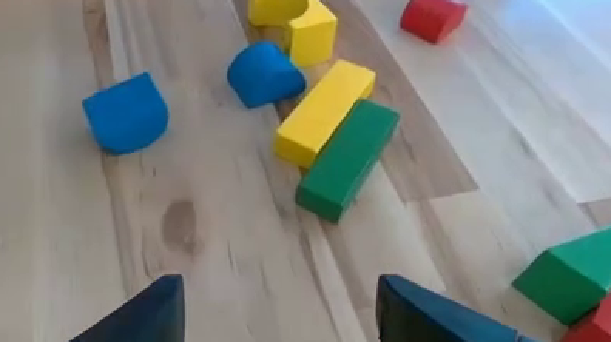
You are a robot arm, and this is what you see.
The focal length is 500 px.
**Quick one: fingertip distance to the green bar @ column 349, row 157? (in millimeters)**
152 millimeters.

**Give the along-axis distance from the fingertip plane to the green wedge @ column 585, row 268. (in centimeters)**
7.7 centimeters.

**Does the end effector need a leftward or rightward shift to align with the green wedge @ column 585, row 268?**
Right.

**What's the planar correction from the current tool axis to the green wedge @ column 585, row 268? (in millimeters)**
Right 124 millimeters / down 34 millimeters.

